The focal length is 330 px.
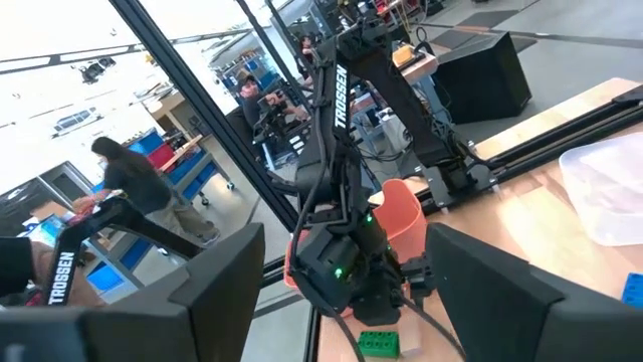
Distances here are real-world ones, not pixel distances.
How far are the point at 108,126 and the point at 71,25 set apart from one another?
1231mm

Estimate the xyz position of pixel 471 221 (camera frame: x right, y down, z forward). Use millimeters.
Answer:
(283, 78, 603)

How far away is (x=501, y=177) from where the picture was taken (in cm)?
63.6

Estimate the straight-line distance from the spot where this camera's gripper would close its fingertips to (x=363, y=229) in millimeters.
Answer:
262

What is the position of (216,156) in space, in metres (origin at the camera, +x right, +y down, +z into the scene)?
(-1.491, -0.336, 4.694)

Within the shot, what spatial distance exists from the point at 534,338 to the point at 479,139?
2.567 metres

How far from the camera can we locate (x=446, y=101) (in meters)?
2.583

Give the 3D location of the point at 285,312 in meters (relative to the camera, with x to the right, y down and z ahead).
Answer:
(-0.072, 0.282, 0.691)

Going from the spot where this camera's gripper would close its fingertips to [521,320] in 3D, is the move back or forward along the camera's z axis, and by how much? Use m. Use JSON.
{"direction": "back", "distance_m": 0.046}

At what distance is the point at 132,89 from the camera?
4402 mm

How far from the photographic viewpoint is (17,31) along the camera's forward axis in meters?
3.141

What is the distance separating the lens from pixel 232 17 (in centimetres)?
429.0

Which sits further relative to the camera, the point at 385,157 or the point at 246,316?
the point at 385,157

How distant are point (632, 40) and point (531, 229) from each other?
286.6 cm

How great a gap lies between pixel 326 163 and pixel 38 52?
438.1cm

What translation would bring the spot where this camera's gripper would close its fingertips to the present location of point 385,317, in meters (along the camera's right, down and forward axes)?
(0.061, 0.132, 0.245)

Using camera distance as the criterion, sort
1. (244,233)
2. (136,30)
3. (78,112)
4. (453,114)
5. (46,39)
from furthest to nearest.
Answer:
(78,112)
(46,39)
(453,114)
(136,30)
(244,233)

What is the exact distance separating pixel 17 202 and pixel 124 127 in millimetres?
1438

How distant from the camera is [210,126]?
642mm

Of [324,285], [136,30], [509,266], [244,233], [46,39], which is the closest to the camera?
[509,266]

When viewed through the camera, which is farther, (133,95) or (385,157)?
(133,95)

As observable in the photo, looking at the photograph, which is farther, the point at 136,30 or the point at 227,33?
the point at 227,33

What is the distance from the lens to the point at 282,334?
2.099 feet

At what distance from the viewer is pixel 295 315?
2.178 ft

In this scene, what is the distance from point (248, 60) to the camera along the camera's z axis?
434.4cm

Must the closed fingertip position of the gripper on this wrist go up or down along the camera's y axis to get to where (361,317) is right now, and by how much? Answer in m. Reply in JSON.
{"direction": "down", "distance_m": 0.136}

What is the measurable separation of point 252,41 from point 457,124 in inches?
125.14
